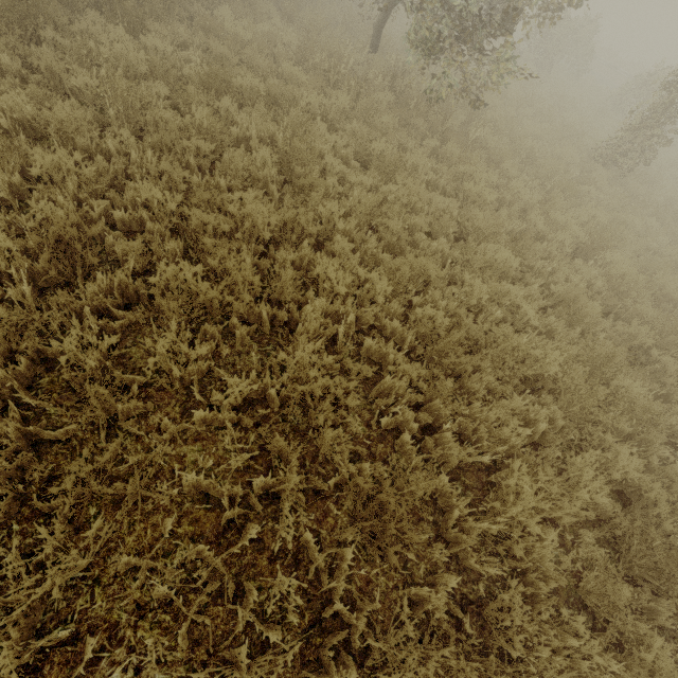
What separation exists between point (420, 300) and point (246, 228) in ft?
8.12

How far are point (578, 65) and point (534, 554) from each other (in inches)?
1133

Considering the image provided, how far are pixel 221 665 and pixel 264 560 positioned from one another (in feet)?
2.04

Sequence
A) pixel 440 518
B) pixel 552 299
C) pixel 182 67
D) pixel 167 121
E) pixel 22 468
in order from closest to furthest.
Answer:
pixel 22 468
pixel 440 518
pixel 167 121
pixel 552 299
pixel 182 67

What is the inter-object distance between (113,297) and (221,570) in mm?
2585

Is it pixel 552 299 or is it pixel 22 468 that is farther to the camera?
pixel 552 299

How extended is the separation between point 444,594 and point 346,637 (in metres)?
0.81

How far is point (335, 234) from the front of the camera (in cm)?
504

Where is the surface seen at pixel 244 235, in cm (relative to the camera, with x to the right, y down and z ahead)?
(-123, -134, 439)

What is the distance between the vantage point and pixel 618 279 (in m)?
6.51

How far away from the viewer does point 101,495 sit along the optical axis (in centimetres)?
254

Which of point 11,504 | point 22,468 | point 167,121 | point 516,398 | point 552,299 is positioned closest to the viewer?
point 11,504

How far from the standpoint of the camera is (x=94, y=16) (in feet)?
20.7

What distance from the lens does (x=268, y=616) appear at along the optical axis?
2260 millimetres

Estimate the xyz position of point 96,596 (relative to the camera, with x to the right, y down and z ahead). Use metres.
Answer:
(-1.59, 1.70, 2.23)

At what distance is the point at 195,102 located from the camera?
5496 millimetres

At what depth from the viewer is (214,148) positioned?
5332mm

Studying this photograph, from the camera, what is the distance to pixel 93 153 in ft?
14.7

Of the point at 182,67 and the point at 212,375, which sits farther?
the point at 182,67

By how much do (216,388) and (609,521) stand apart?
14.9 ft

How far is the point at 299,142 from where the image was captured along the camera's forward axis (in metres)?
5.33

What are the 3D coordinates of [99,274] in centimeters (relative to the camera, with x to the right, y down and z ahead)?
(-228, -61, 322)

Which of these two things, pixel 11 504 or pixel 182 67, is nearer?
pixel 11 504
